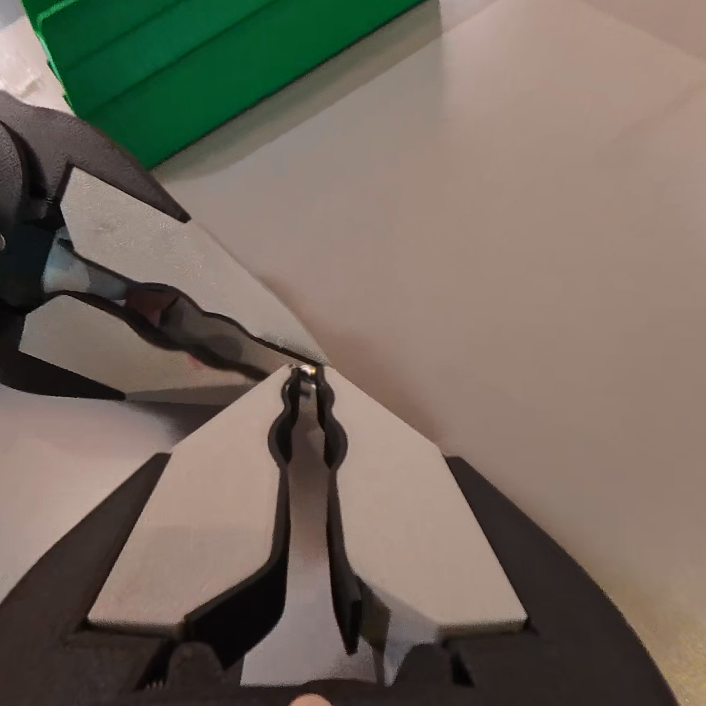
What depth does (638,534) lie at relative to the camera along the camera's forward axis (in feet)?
0.51

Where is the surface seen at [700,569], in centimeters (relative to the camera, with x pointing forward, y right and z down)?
(14.8, 11.0, 7.0)

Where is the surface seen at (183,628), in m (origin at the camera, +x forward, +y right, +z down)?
(0.056, -0.024, 0.038)

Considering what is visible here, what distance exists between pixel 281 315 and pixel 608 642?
120 mm

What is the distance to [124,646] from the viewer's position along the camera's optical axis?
0.05 metres

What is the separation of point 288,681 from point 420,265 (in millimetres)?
195

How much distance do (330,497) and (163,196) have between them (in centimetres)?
11.4

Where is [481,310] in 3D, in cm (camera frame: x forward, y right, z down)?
(22.1, 5.7, -1.7)

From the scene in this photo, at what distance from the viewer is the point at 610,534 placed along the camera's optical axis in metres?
0.16

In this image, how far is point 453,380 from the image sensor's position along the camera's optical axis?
0.20 m

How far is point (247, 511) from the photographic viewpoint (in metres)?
0.08

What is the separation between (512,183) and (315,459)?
0.593 feet

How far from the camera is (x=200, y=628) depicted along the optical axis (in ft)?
0.19

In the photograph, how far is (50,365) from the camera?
0.485ft

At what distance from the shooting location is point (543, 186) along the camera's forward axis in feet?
0.84

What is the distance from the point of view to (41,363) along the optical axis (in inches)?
5.82
